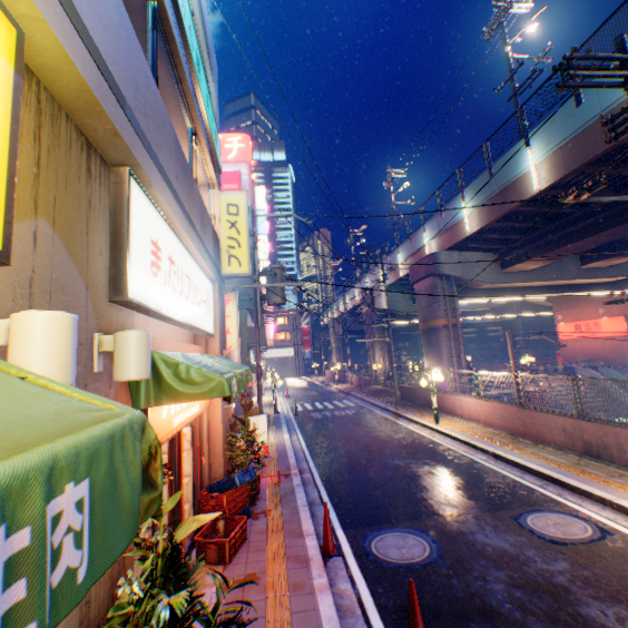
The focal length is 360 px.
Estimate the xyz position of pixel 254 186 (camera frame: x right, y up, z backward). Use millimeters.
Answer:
(-7945, 16891, -45960)

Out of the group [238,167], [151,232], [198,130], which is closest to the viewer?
[151,232]

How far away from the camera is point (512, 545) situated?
673 centimetres

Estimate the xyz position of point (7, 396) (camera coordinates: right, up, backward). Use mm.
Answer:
(-938, -251, -1063)

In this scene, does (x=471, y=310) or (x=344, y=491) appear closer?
(x=344, y=491)

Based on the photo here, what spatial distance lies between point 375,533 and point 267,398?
82.3 feet

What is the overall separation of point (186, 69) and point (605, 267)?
27.4 metres

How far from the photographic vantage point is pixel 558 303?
115 ft

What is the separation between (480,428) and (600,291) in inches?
680

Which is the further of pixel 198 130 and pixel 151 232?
pixel 198 130

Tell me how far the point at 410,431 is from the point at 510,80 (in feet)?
54.8

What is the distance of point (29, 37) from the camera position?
201 cm

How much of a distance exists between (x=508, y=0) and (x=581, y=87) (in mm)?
12617

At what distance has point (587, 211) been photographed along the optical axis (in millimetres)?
16072

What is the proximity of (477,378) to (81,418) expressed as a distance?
54.7 feet

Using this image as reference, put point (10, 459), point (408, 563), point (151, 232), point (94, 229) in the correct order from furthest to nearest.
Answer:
point (408, 563) → point (151, 232) → point (94, 229) → point (10, 459)

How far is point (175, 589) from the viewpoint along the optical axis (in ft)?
9.87

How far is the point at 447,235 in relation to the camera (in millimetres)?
21936

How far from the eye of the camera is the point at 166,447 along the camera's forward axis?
782cm

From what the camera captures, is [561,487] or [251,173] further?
[251,173]

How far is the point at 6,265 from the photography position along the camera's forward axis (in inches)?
69.2

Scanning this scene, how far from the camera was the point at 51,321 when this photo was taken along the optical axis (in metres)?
1.74

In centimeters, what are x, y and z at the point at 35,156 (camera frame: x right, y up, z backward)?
(-184, 104, -223)
